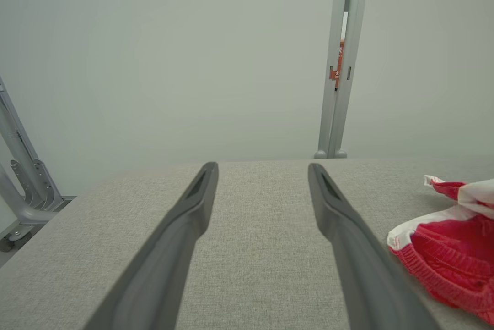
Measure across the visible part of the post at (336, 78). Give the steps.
Real size: about 7.8 cm
Endpoints: (325, 77), (352, 80)
Size in pixels = sqrt((352 - 325)^2 + (80 - 77)^2) = 27 px
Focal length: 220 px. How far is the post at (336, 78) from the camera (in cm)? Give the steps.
Depth = focal length * real size / size in pixels = 220 * 7.8 / 27 = 63.6 cm
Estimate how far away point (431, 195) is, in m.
0.31
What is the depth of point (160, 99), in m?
0.67
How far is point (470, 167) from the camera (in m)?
0.39
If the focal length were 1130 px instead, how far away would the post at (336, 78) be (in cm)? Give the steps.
Depth = focal length * real size / size in pixels = 1130 * 7.8 / 27 = 326.4 cm
